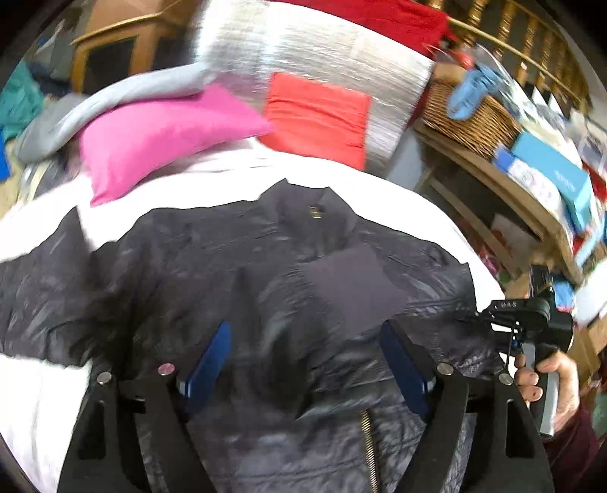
### what's the real distance the spot at pixel (x=249, y=336) to the orange pillow at (x=318, y=118)
Roughly is fine.
765mm

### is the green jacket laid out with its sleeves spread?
Sleeves are spread, but it's black

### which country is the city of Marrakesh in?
Marrakesh is in Morocco.

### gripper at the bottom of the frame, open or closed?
The gripper is open, with its two fingers apart.

### Estimate the real-world distance between the large black quilted jacket at (x=235, y=280) and the wicker basket at (x=470, y=121). Roughly is fine.
808mm

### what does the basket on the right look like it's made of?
The basket looks like it's made of woven wicker.

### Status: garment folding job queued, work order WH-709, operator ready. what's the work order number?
WH-709

### Say how much deeper the wicker basket at (x=470, y=121) sits than the spot at pixel (x=249, y=336). Roughly is fine.
302mm

### Is it the pink pillow at (x=160, y=136) or the spot at pixel (x=466, y=146) that's farther from the camera?
the spot at pixel (x=466, y=146)

